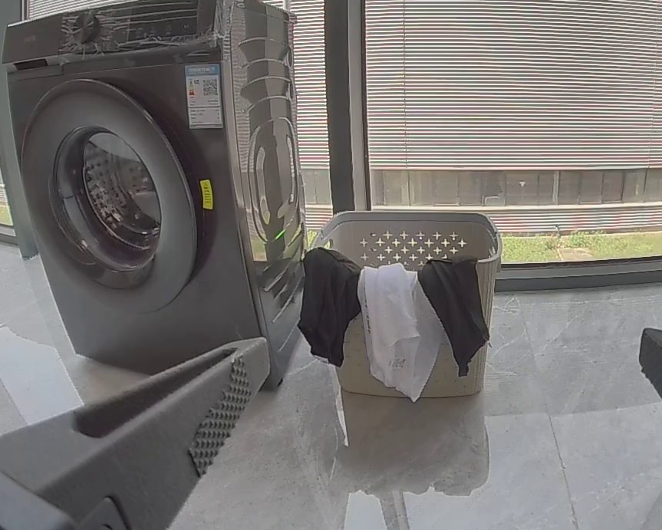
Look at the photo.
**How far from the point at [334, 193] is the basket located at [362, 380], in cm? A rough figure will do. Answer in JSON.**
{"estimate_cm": 49}

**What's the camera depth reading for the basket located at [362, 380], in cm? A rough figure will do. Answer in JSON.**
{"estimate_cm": 90}

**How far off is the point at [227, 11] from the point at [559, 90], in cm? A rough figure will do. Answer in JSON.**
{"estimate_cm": 89}

